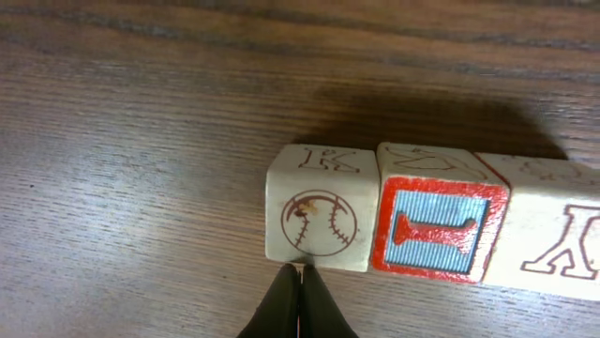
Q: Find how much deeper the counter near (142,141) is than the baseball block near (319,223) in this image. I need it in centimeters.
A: 3.6 cm
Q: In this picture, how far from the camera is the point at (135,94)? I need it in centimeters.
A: 11.3 cm
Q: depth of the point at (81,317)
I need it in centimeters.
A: 16.4 cm
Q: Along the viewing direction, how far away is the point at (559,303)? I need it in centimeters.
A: 11.2 cm
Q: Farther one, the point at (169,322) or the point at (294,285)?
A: the point at (169,322)
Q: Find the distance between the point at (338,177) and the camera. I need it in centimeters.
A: 8.0 cm
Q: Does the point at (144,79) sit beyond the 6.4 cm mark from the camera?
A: yes
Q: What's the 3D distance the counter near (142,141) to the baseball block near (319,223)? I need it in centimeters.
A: 8.1 cm
